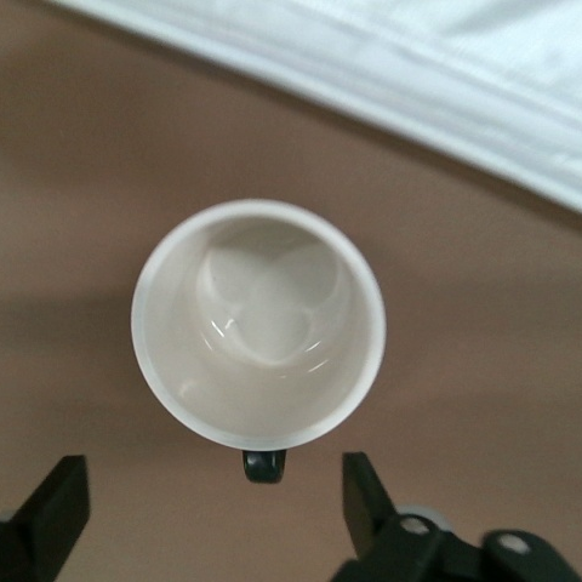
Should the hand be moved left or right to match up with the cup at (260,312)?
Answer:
right
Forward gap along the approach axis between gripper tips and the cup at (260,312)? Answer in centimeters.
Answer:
8.0
